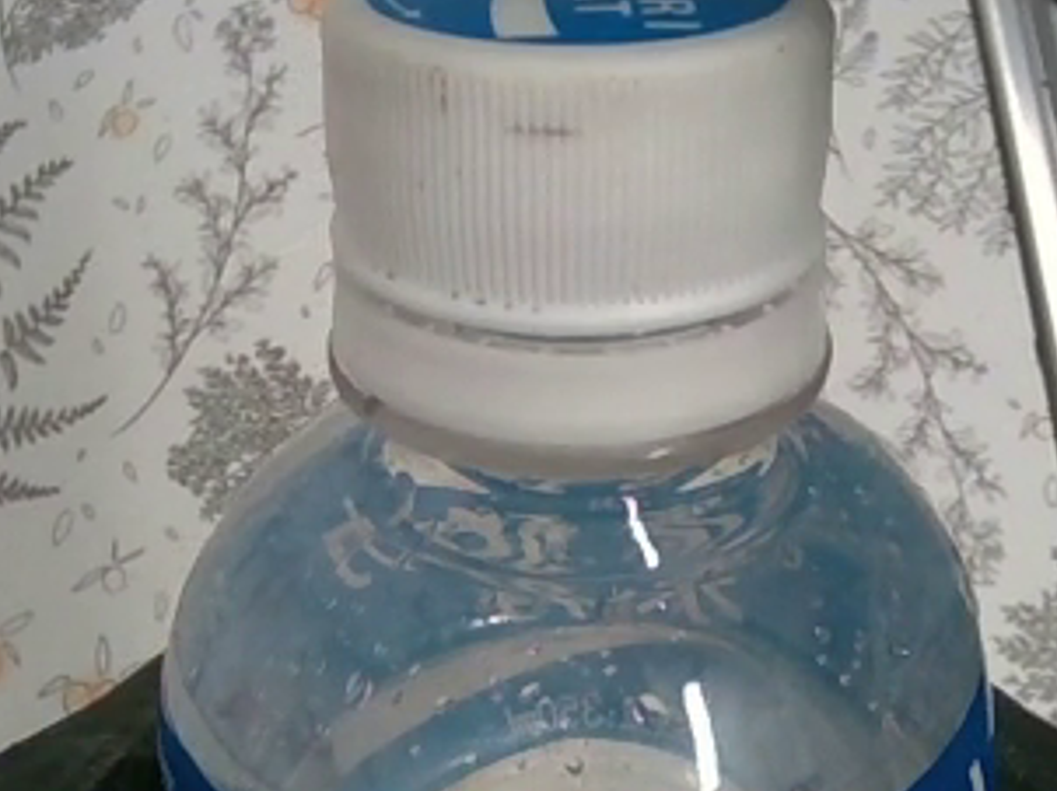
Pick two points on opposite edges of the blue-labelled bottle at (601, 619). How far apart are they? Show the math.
Real span ≈ 5.6 cm
Edges: (173, 619), (978, 619)
Span in the image = 978 - 173 = 805 px
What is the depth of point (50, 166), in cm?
39.4
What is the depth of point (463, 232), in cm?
7.1
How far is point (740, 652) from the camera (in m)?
0.08
